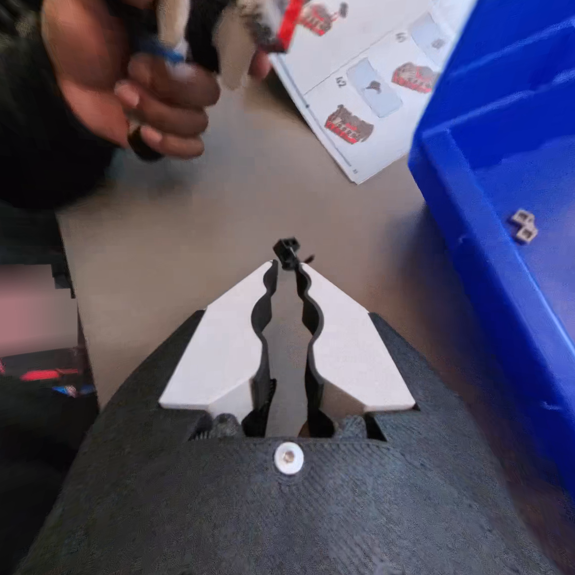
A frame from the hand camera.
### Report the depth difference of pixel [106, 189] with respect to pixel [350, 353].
~0.201 metres

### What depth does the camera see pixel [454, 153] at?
~0.123 metres

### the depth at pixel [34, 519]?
~0.162 metres

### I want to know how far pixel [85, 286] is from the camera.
~0.260 metres

